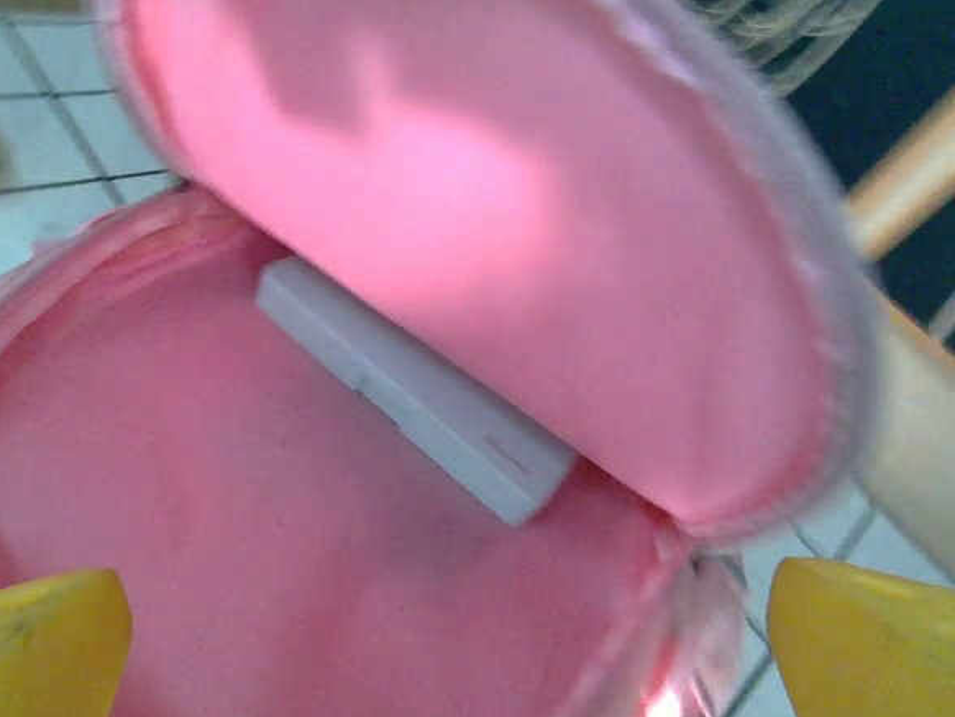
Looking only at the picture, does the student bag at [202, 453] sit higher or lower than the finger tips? higher
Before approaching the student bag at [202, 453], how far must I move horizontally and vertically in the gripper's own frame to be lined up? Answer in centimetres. 9.7 cm left, 8.2 cm down
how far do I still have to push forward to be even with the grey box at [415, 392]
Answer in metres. 0.208 m
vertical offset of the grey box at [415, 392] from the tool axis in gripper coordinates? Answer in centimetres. 8.3 cm down
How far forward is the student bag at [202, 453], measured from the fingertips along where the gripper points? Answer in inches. 6.1 in
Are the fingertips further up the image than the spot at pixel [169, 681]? yes
